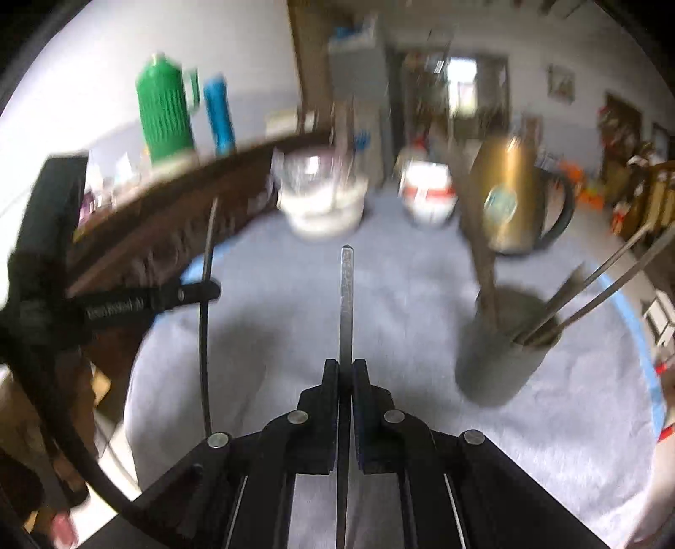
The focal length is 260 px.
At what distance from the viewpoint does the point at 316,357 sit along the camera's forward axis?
0.284 m

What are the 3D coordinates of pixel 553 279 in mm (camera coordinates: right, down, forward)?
(355, -31, 327)

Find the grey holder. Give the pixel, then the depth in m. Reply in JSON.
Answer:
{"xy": [503, 351], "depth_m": 0.164}

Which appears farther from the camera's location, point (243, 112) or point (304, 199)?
point (243, 112)

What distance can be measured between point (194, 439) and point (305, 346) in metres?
0.170

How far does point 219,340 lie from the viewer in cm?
31.7

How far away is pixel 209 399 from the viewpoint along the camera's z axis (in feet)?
0.821

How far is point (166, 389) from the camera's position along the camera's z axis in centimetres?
26.0

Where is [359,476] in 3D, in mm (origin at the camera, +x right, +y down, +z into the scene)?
(15, 149, 180)

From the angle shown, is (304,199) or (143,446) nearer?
(143,446)

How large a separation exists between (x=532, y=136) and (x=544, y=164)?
4.249 meters

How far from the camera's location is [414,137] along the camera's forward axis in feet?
10.659

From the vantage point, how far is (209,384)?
265 mm

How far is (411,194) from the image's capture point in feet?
1.513

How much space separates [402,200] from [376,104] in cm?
234.1

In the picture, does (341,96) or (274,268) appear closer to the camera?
(274,268)

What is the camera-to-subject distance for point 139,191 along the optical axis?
331 mm

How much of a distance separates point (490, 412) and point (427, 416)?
6.4 cm
